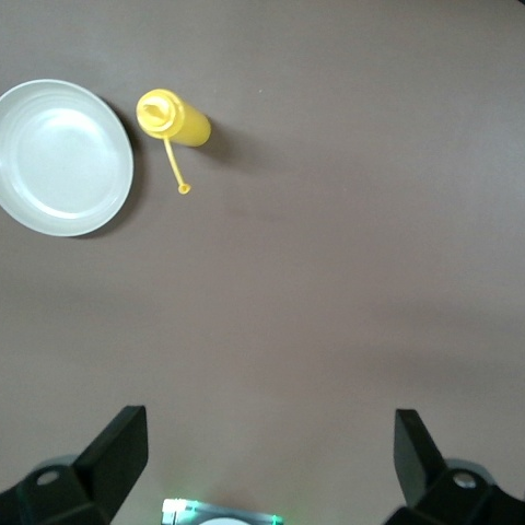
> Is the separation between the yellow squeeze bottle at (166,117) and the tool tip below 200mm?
No.
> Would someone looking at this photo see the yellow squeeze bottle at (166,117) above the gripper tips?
Yes.
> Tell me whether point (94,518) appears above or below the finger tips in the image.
Below.
